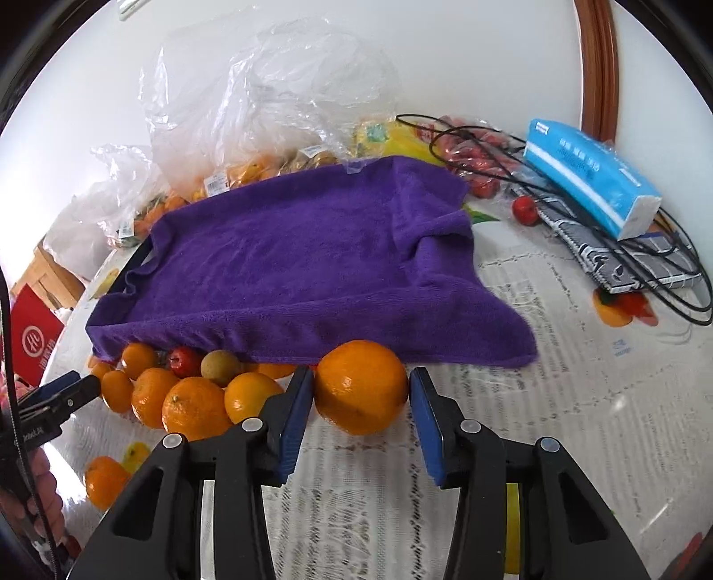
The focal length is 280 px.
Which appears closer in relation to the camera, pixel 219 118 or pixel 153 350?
pixel 153 350

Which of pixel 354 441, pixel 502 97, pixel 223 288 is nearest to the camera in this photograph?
pixel 354 441

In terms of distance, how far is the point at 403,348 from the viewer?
0.145 m

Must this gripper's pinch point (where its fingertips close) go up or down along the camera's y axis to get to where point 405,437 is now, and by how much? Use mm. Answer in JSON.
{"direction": "down", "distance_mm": 29}

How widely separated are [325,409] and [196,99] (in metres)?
0.290

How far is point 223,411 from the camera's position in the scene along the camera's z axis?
0.397 feet

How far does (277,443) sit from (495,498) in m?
0.059

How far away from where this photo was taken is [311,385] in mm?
110

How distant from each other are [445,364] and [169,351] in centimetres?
19.4

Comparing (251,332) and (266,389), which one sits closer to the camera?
(266,389)

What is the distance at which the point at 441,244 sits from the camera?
0.158 metres

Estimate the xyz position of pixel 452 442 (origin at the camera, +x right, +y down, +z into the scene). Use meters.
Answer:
(0.026, 0.040, 0.069)

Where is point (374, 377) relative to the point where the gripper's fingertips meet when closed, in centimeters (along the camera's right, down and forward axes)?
(0.4, -0.7, -2.3)

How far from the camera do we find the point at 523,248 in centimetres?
19.0

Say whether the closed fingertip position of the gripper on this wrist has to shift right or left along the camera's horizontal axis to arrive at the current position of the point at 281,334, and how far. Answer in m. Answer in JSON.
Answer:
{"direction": "left", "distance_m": 0.046}

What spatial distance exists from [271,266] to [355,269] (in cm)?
7.5

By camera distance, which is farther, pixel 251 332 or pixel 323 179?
pixel 323 179

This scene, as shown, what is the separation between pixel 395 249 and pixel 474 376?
0.370 ft

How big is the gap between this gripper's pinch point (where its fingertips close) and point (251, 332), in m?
0.070

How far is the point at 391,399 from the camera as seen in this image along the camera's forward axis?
0.106 metres

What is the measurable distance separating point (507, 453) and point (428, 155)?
0.323m

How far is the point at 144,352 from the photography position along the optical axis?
0.515 feet

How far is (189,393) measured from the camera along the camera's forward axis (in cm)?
11.5

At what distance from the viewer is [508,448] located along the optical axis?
6.6 centimetres

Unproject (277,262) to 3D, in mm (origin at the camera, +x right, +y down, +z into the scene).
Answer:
(-71, -35, 223)

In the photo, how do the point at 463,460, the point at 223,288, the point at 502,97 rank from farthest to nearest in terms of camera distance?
the point at 502,97 → the point at 223,288 → the point at 463,460

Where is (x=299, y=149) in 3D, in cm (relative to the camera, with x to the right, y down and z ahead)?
(-8.5, -21.0, 32.5)
